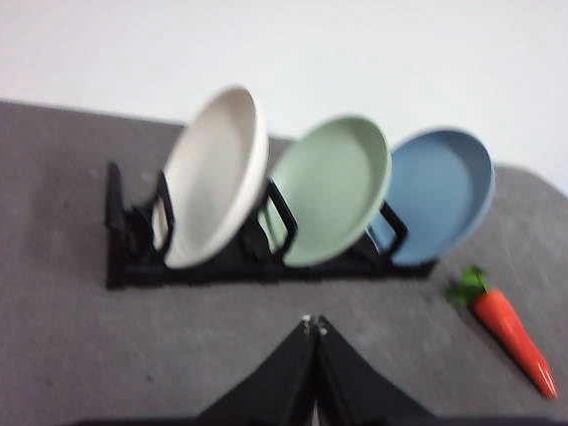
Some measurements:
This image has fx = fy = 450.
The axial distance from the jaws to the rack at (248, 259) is 0.384 m.
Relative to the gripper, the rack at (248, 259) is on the left.
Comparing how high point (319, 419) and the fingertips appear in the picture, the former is lower.
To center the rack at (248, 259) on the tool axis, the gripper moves 0.078 m to the left and 0.137 m down.
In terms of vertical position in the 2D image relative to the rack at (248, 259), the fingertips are further down.
